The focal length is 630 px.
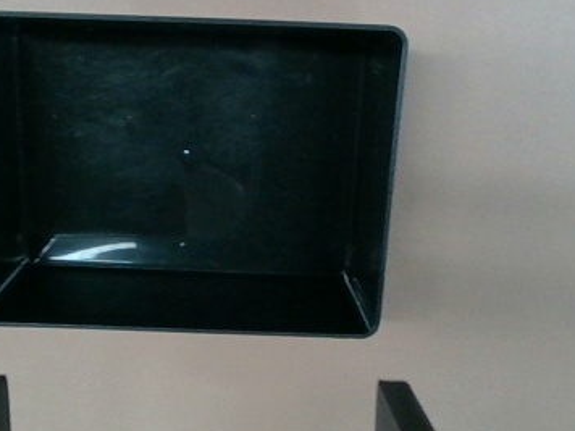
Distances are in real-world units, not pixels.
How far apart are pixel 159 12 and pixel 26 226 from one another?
8.88 inches

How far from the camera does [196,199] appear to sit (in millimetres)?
556

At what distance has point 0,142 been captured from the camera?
0.497m

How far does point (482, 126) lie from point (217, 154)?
0.766 feet

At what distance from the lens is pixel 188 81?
1.719 feet

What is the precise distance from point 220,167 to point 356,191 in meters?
0.122

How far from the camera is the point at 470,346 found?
61.9 centimetres

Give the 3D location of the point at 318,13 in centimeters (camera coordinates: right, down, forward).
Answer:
(2.6, -17.0, 51.8)

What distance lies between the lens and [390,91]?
0.461 metres

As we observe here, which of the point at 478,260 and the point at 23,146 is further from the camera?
the point at 478,260

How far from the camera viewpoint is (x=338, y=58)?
0.527 m

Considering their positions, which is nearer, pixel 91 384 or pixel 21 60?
pixel 21 60

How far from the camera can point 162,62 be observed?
0.517 metres

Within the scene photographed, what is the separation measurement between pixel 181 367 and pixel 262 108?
25.9 cm

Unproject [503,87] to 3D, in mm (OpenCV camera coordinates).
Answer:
(186, -111, 548)

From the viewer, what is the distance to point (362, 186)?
53.8cm

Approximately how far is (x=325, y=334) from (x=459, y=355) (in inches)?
7.37

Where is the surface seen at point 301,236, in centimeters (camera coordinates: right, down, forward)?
(1.1, 1.8, 57.2)

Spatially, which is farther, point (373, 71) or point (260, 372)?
point (260, 372)

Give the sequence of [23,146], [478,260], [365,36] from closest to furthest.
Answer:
[365,36]
[23,146]
[478,260]

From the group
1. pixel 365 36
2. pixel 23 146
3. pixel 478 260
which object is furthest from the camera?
pixel 478 260

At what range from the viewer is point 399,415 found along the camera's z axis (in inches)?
5.28

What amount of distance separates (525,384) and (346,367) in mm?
176
